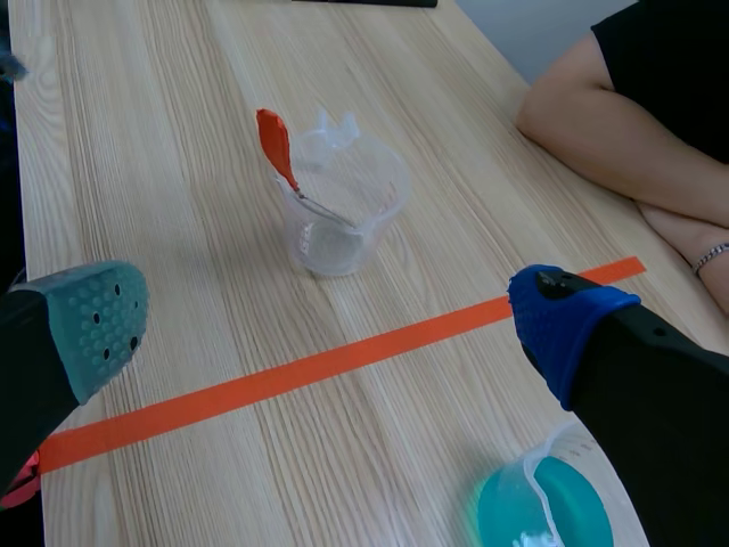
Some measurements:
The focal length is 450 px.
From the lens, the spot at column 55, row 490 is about 0.248m away.
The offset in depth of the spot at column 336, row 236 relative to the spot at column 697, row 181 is -0.138m.
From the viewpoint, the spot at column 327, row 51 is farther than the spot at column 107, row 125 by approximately 0.149m.
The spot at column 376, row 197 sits 0.435m from the camera.
